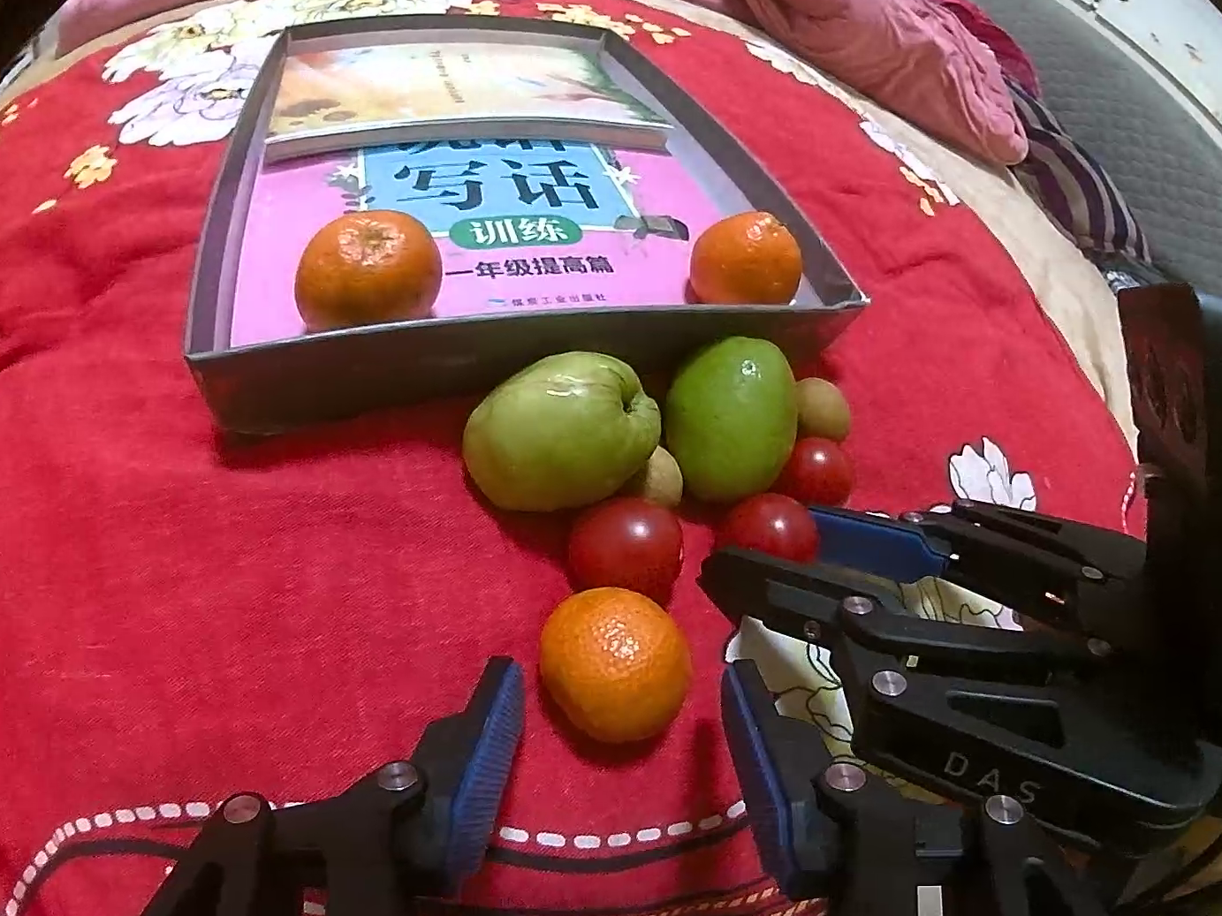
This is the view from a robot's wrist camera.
Is the loose mandarin at x=614, y=664 farther from the camera than the shallow grey box at x=497, y=367, or is it the other way around?
(A) the loose mandarin
(B) the shallow grey box
(B) the shallow grey box

how wide would u say the loose mandarin at x=614, y=664 is
(A) 2.3 cm
(B) 5.3 cm
(C) 8.2 cm
(D) 3.5 cm
(D) 3.5 cm

What's the z-distance of the pink book at x=284, y=219 from the camera?
(A) 14.9 cm
(B) 7.2 cm
(A) 14.9 cm

